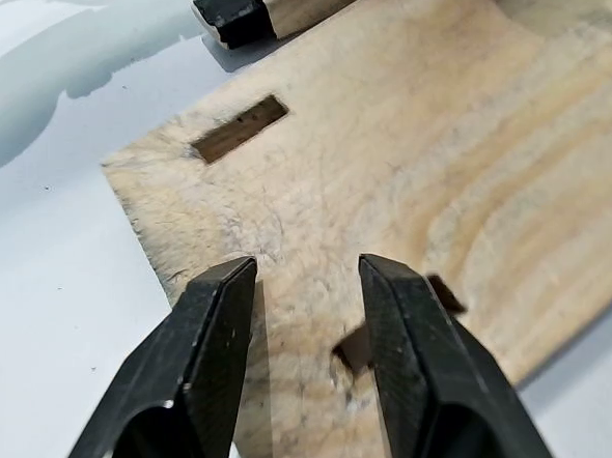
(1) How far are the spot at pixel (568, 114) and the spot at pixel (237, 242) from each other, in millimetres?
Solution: 133 millimetres
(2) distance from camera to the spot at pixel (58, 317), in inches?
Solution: 5 inches
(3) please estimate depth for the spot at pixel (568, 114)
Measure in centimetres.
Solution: 12 centimetres
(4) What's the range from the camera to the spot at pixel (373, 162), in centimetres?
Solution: 12 centimetres
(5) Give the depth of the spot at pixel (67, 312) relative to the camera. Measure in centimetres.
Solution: 13 centimetres
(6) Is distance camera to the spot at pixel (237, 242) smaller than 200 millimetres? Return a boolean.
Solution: true
